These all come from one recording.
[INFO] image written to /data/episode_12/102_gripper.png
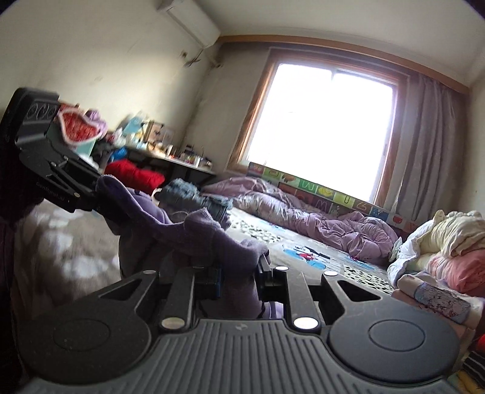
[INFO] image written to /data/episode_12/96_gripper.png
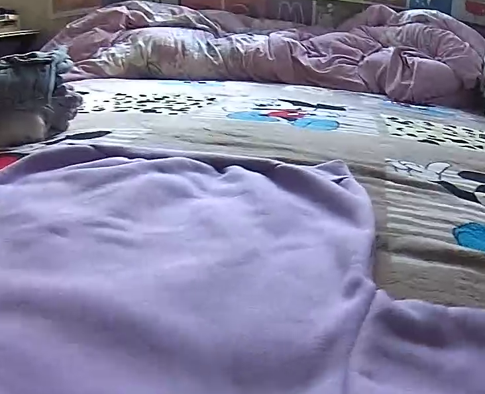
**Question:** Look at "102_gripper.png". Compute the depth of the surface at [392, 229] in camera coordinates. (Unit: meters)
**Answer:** Somewhere near 1.42 meters.

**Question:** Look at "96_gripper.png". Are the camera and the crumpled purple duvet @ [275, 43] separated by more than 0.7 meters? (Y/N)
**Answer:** Y.

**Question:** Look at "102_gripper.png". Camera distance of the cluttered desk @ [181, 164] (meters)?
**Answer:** It's about 1.90 meters away.

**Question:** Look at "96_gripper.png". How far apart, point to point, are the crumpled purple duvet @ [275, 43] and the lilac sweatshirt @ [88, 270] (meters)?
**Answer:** It's about 1.38 meters.

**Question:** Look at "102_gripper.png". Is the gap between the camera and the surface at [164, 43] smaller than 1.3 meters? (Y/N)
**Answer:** N.

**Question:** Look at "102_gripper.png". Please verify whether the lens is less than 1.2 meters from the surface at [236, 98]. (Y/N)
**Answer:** N.

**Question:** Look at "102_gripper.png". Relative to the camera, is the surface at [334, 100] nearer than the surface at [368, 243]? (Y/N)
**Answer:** N.

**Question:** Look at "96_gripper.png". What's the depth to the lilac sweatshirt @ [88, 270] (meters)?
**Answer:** The camera is 0.27 meters from the lilac sweatshirt @ [88, 270].

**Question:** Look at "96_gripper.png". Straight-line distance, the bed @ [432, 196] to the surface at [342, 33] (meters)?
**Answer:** That's roughly 1.25 meters.

